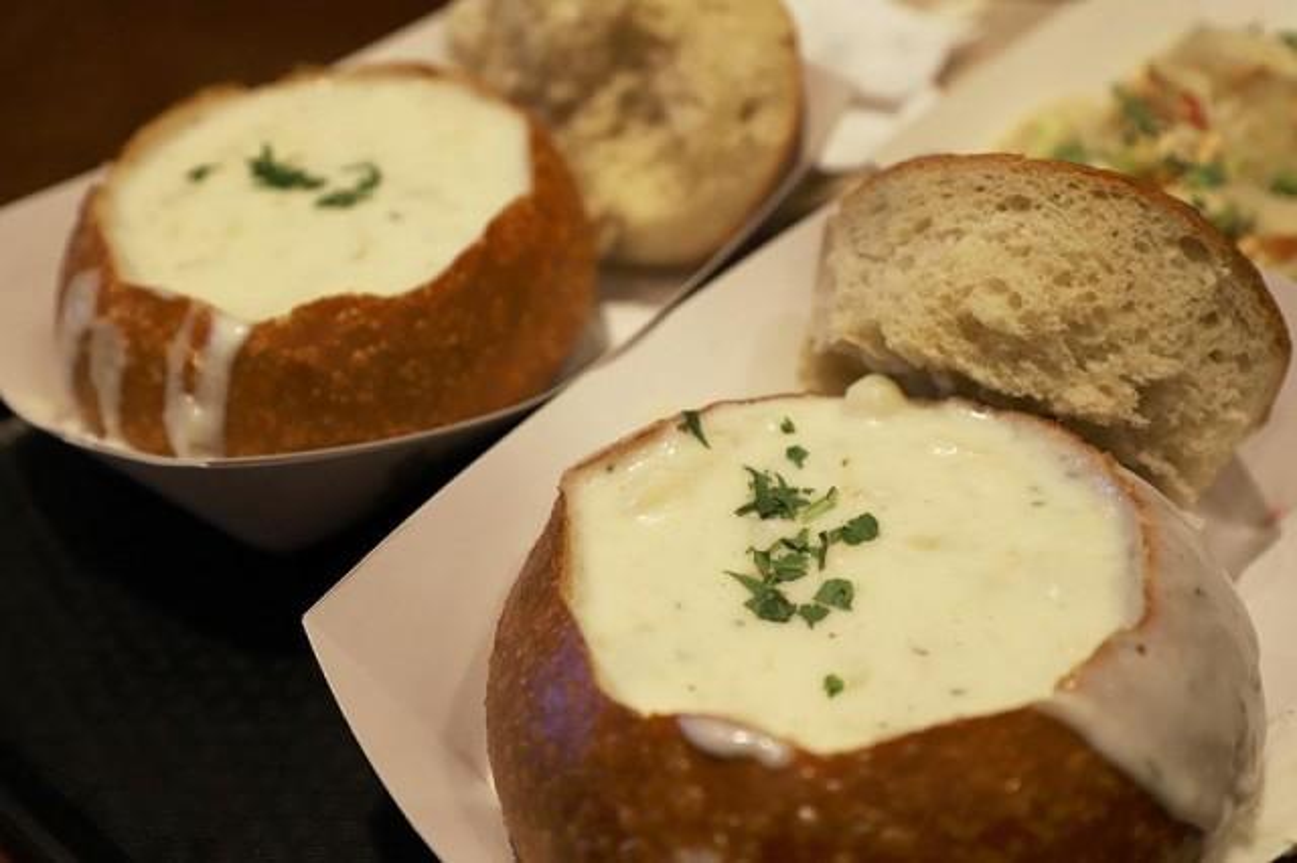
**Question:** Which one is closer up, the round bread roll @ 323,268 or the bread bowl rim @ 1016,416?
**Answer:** bread bowl rim

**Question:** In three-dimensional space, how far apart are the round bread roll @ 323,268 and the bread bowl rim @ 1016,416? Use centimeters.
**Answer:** 16.8

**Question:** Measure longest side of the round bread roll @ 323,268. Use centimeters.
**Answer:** 12.8

